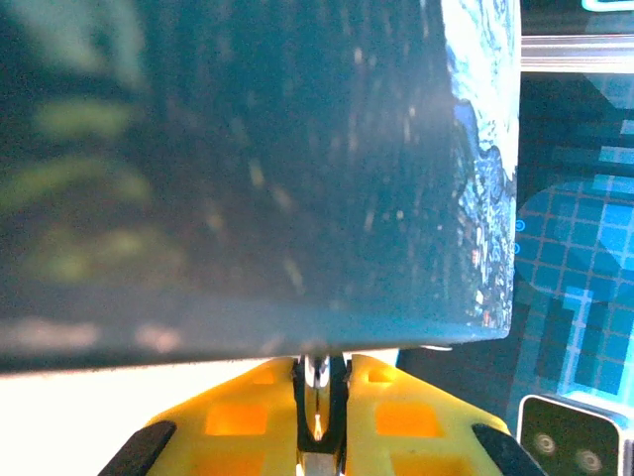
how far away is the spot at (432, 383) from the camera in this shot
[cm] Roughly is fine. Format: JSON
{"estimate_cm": 63}
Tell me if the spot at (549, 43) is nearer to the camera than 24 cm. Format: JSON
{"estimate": false}
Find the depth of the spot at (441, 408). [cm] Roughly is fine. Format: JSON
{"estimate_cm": 7}
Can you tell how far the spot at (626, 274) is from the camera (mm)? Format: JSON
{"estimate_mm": 545}
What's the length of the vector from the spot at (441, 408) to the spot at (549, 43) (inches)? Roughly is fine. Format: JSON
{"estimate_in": 28}
